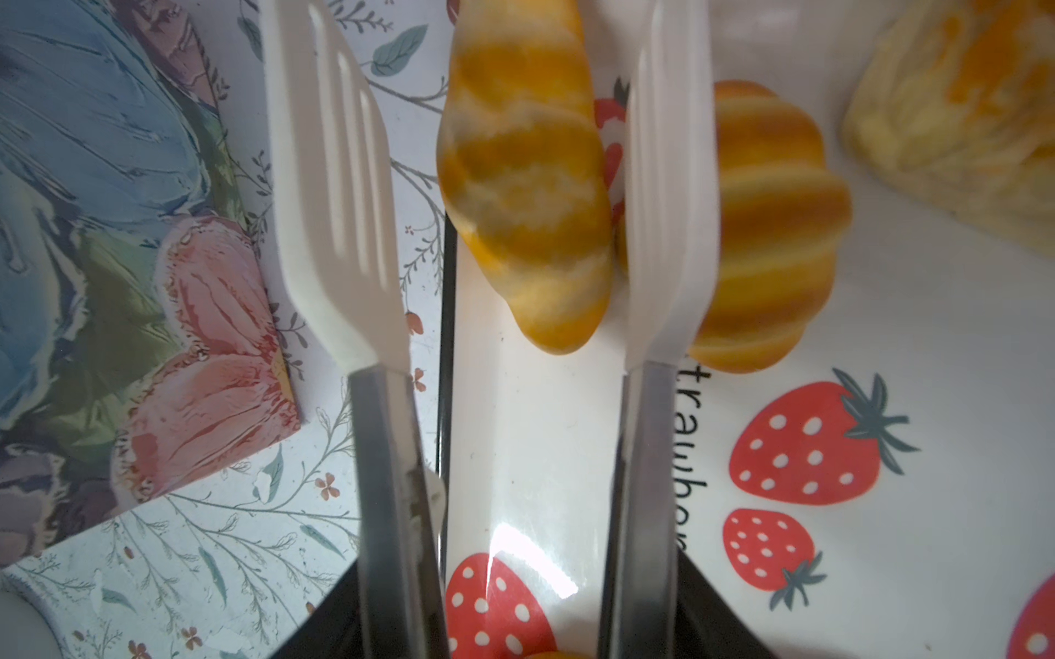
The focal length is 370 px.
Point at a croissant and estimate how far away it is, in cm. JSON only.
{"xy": [518, 147], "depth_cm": 11.6}
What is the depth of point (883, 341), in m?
0.138
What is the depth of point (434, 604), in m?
0.066
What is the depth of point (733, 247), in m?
0.102
